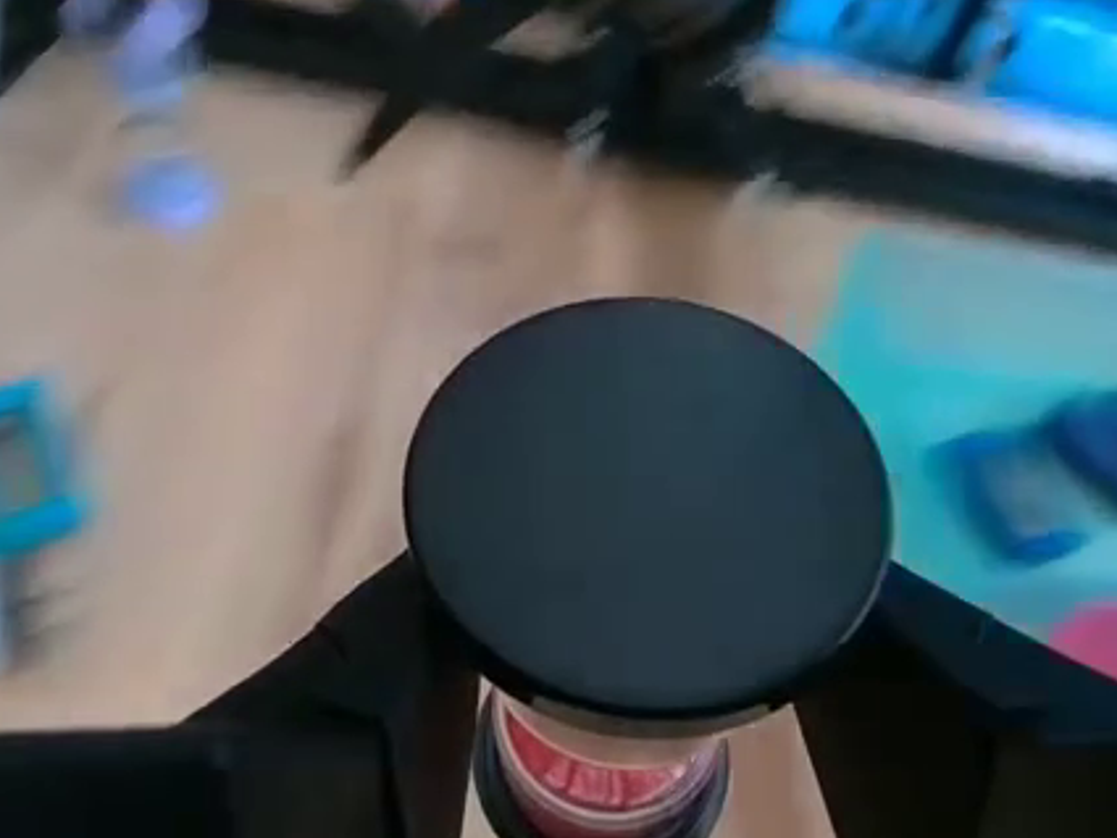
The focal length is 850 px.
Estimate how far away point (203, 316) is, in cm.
37.3
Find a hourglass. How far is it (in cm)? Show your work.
Position in the image: (650, 508)
Endpoints: (459, 631), (890, 513)
Size in pixels = √((890 - 459)² + (631 - 513)²) = 447 px
Real size ≈ 4.0 cm
Depth = focal length × real size / size in pixels = 850 × 4.0 / 447 = 7.6 cm
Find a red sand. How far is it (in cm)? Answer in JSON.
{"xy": [597, 776], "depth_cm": 8.9}
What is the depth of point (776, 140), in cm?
53.7
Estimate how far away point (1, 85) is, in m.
0.445
